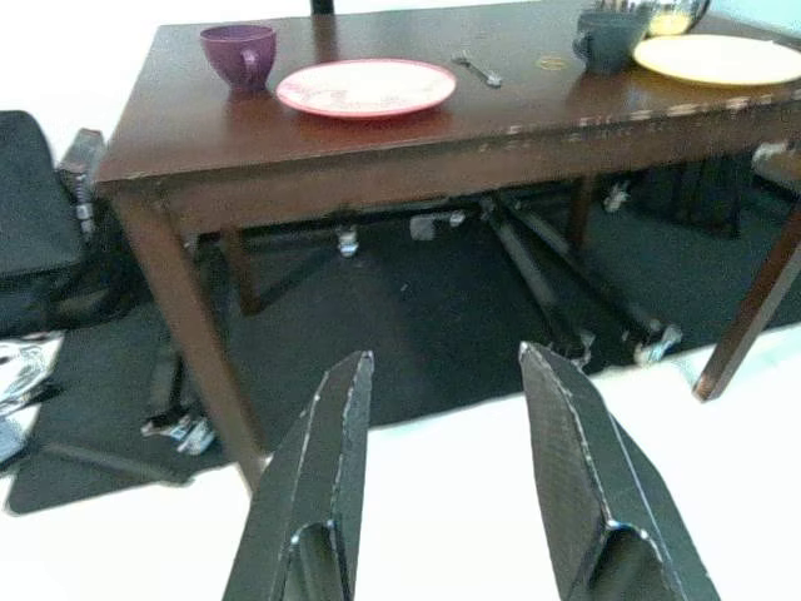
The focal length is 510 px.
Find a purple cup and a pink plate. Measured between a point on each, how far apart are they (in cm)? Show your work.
Purple cup: at (240, 50), depth: about 57.9 cm
Pink plate: at (371, 88), depth: about 56.9 cm
Gap in the image plane: about 15.7 cm
Depth gap = 57.9 - 56.9 = 1.0 cm
Total distance = sqrt(gap in the image plane^2 + depth gap^2) = sqrt(15.7^2 + 1.0^2) = 15.7 cm
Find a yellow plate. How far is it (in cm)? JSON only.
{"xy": [705, 59], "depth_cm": 65.3}
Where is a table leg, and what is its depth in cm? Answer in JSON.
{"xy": [168, 268], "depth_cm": 49.6}
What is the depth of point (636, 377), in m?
1.055
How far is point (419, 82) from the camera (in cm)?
58.8
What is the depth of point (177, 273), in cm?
50.7
